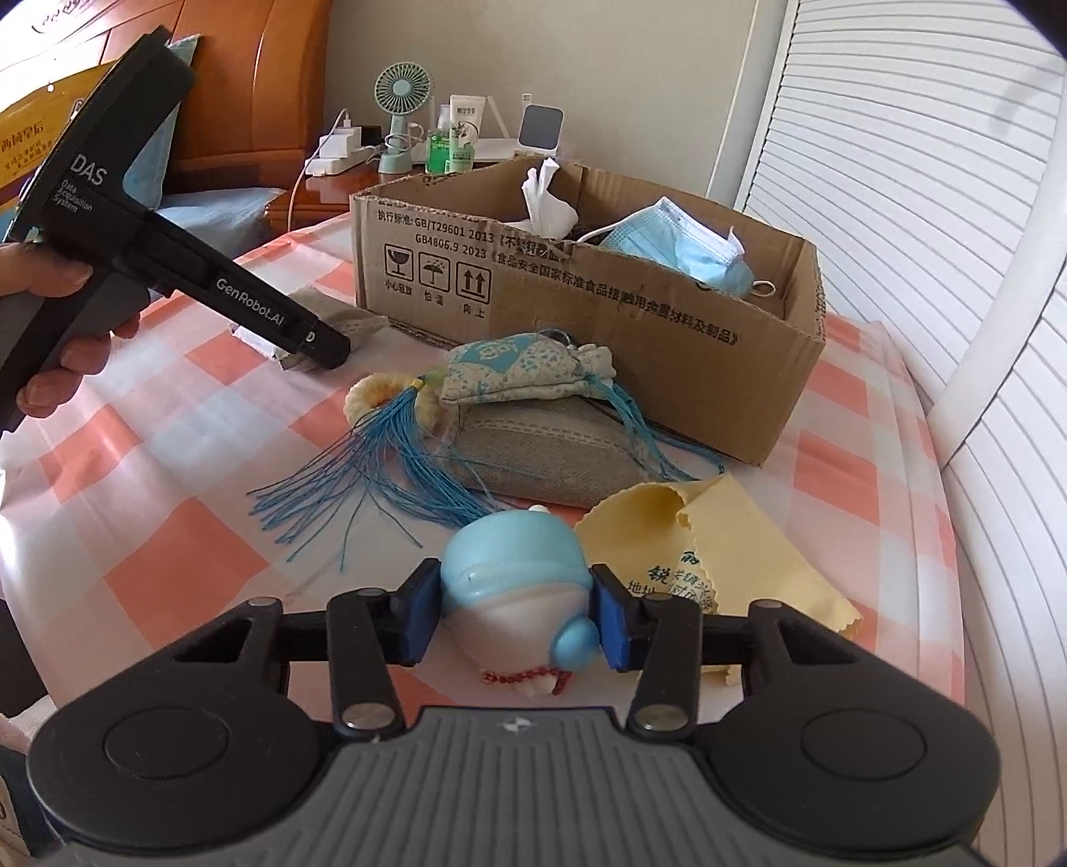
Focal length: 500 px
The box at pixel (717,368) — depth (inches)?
Roughly 8.1 in from the viewpoint.
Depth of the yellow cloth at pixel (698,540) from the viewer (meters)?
It's about 0.160 m away.
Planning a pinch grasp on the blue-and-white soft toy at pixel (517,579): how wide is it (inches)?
Approximately 1.5 in.
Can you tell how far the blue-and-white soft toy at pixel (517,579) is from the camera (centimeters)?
About 11.7 cm.
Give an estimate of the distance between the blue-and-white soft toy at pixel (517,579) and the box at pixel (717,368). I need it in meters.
Approximately 0.142 m.
